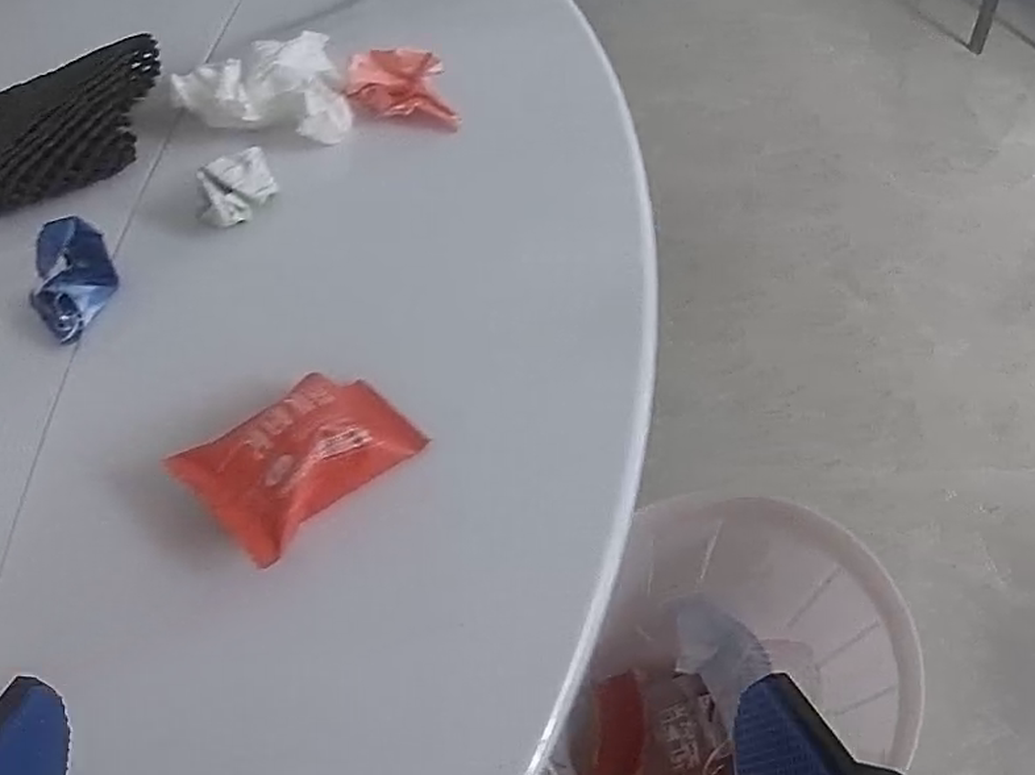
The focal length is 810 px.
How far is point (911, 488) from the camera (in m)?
1.00
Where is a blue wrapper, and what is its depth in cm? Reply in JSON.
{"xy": [75, 278], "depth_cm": 33.7}
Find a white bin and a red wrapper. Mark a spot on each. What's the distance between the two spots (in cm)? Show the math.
White bin: pixel (860, 601), depth ≈ 46.8 cm
Red wrapper: pixel (299, 461), depth ≈ 26.6 cm
Gap across the image ≈ 35.0 cm
Depth gap = 46.8 - 26.6 = 20.2 cm
Distance = sqrt(gap across the image^2 + depth gap^2) = sqrt(35.0^2 + 20.2^2) = 40.4 cm
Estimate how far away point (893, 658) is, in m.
0.44
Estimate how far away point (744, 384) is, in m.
1.12
